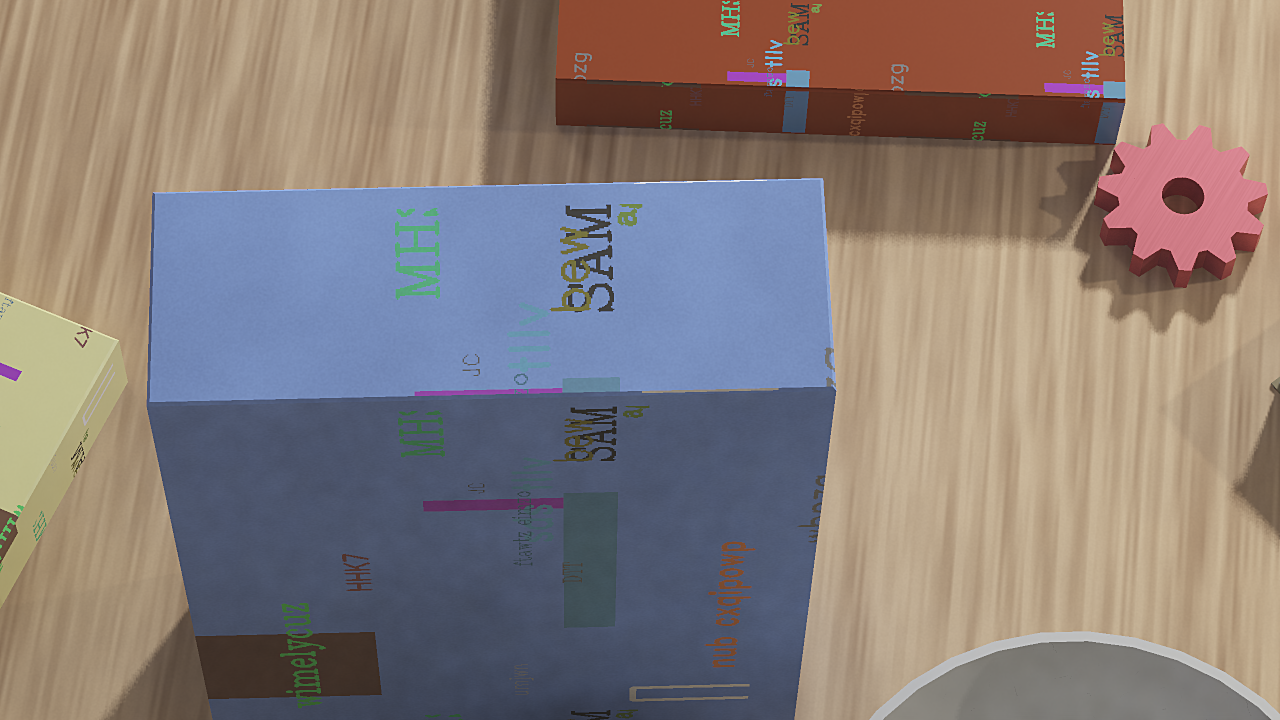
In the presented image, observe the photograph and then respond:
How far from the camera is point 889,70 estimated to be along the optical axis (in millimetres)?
1228

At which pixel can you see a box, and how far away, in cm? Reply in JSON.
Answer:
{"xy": [495, 445], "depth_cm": 98.0}

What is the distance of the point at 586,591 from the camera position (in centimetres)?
105.9

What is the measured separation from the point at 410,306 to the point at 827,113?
29.9cm

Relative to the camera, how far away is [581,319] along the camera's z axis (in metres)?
0.966

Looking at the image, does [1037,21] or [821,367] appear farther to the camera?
[1037,21]

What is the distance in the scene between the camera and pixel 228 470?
0.987m

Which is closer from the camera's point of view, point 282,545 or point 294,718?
point 282,545

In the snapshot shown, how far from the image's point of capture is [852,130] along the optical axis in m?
1.245

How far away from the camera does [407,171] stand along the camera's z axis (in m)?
1.240

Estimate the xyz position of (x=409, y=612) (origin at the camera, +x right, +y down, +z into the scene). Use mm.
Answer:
(-62, 68, 1067)

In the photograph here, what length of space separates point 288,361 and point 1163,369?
350 mm

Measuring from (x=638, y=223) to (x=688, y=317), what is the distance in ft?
0.094

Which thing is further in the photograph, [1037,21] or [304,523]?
[1037,21]

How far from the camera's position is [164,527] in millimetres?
1182

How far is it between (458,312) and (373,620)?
135mm

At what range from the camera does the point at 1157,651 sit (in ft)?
3.663

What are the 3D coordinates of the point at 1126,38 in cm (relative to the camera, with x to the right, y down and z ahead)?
(15.4, -10.2, 126.6)
